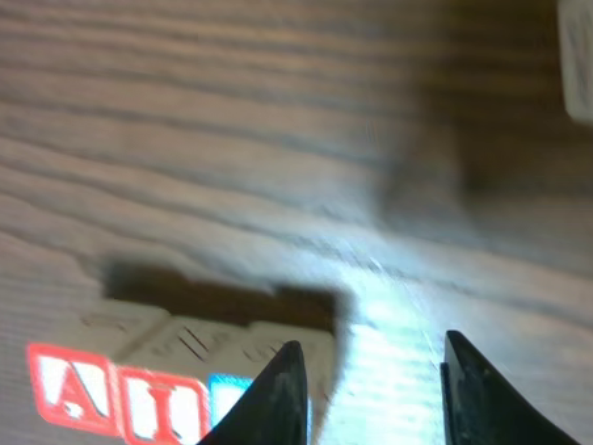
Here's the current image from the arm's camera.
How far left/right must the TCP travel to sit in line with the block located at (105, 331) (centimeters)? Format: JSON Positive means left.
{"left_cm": 8.3}
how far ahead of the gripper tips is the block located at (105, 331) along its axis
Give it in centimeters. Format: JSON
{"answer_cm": 3.6}
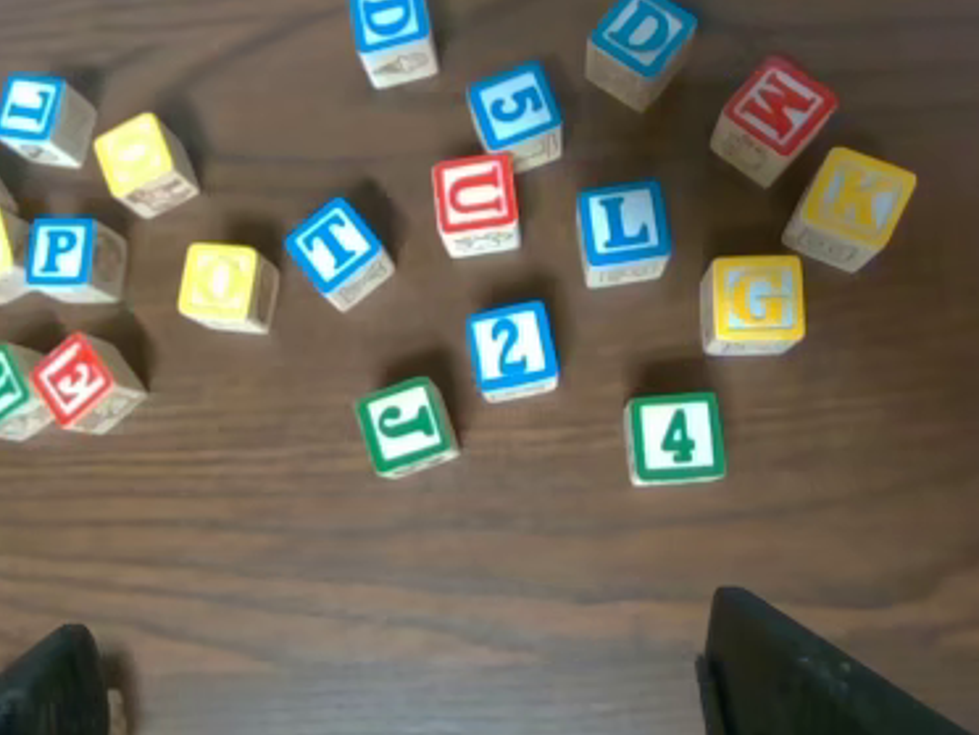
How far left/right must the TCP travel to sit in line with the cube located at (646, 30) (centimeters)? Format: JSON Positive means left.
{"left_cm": -10.1}
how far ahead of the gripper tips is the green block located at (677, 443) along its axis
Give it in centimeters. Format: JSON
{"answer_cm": 19.2}
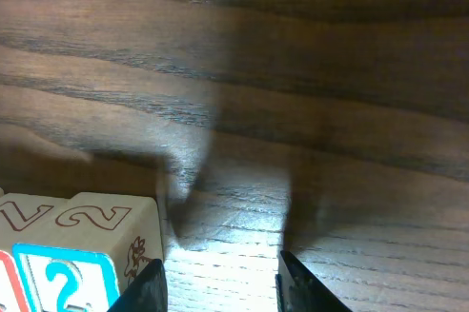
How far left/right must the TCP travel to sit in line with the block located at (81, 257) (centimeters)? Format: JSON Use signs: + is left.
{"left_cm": 3.3}
